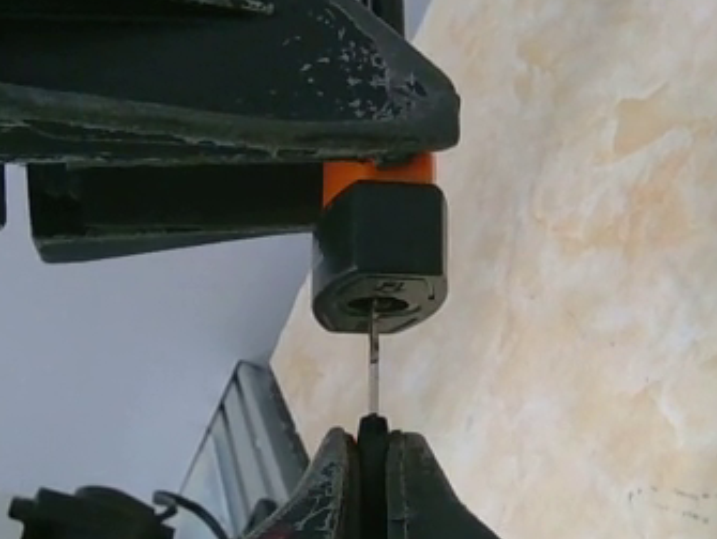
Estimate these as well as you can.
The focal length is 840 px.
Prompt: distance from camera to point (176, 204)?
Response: The camera is 179 mm from point (176, 204).

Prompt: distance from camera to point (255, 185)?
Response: The camera is 181 mm from point (255, 185).

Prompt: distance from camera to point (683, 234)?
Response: The camera is 280 mm from point (683, 234).

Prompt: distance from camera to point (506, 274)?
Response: The camera is 380 mm from point (506, 274).

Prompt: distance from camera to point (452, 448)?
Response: The camera is 367 mm from point (452, 448).

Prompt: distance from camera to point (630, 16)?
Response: The camera is 364 mm from point (630, 16).

